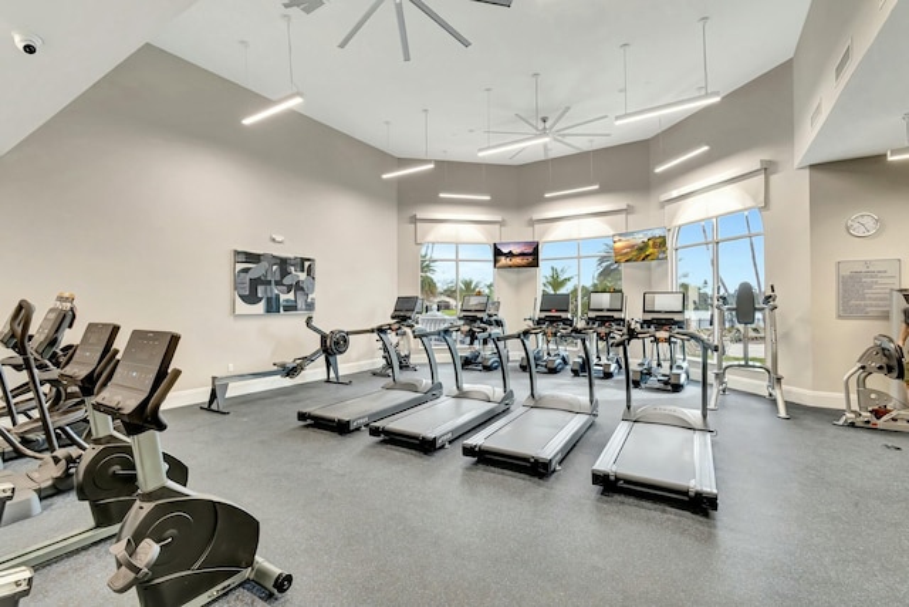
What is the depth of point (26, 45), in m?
2.639
